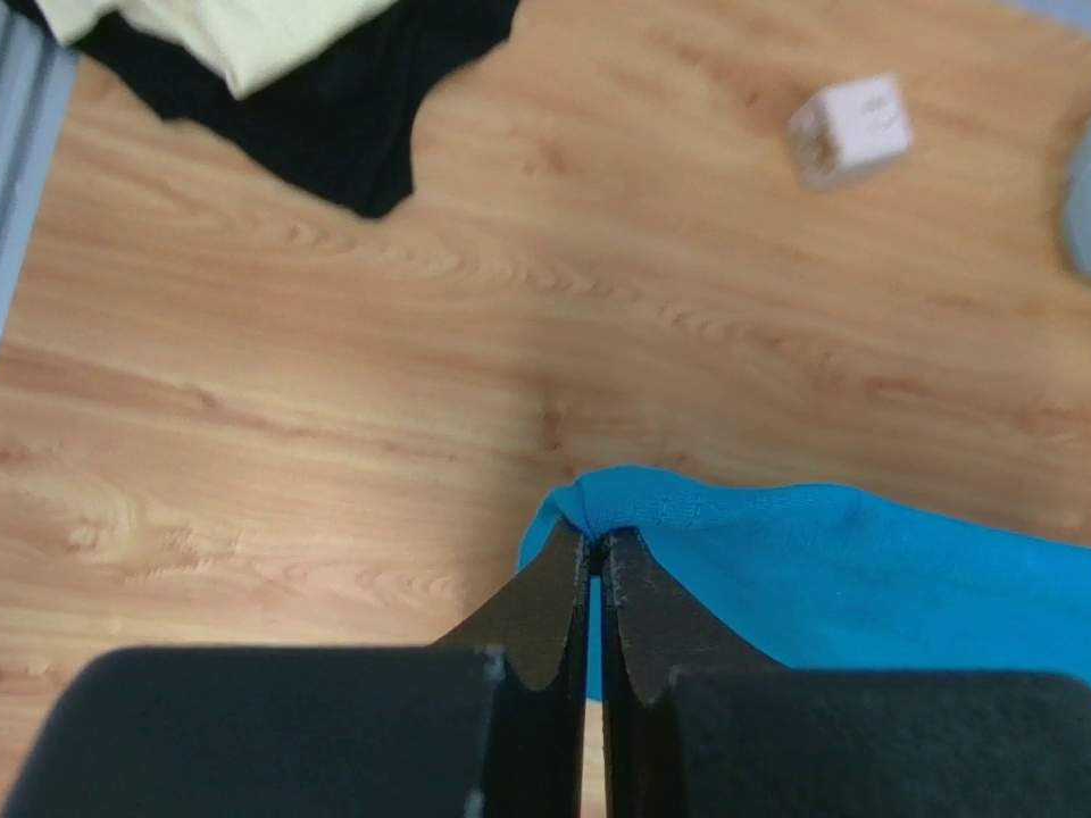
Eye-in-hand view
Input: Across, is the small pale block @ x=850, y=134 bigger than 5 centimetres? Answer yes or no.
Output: Yes
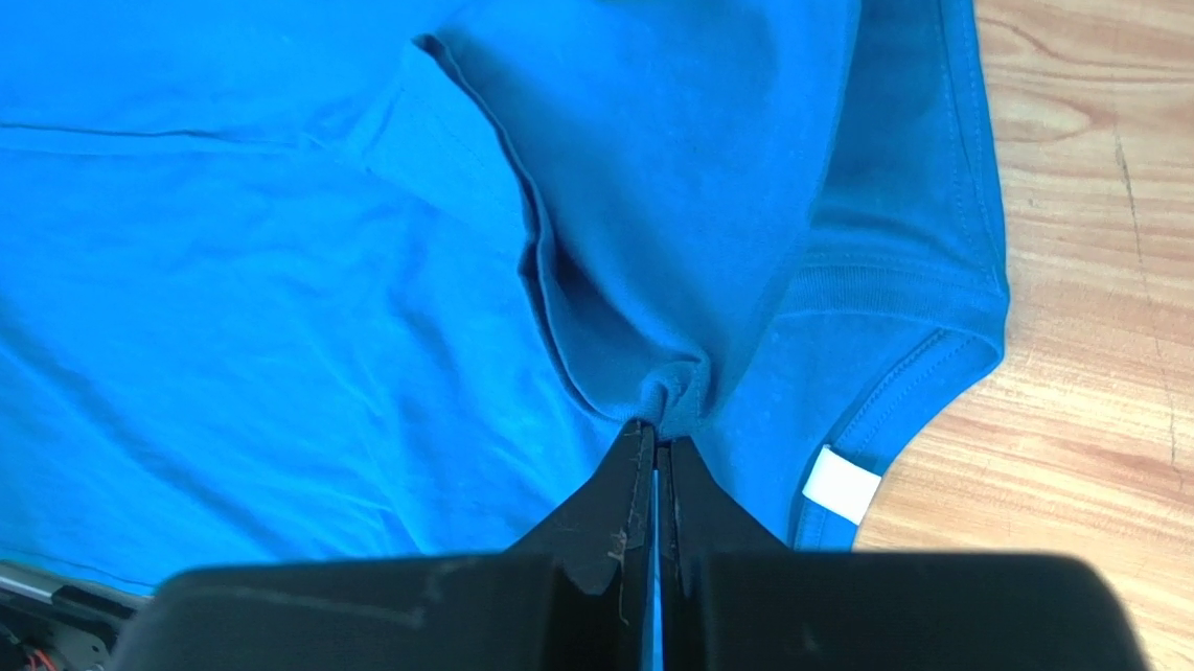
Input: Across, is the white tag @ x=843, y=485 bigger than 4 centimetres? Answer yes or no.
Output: No
